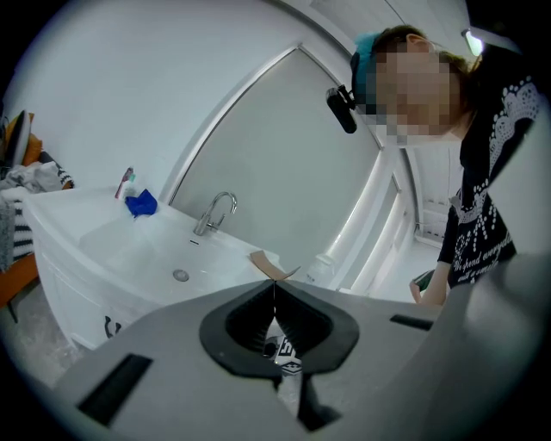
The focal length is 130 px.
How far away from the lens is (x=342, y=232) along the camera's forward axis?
1402mm

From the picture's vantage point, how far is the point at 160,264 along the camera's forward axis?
1.188 ft

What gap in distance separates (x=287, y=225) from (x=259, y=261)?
468 mm

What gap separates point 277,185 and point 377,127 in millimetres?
1557

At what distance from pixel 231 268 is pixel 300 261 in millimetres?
862

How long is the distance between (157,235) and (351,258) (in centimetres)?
165.6

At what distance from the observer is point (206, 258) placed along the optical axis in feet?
1.675

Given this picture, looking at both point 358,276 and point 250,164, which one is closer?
point 250,164

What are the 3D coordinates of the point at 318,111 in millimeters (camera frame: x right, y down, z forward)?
(388, -934, 916)

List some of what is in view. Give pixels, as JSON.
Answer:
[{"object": "wall", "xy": [128, 85]}]

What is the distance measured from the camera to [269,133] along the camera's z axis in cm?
82.7

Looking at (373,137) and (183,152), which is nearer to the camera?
(183,152)

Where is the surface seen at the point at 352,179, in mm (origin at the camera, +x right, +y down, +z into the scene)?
(862, -422, 1266)

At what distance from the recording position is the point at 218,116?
0.653 metres

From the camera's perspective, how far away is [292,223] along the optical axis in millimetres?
1093

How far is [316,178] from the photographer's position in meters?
1.076

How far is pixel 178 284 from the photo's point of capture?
364mm

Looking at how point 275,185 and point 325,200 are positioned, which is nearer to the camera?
point 275,185
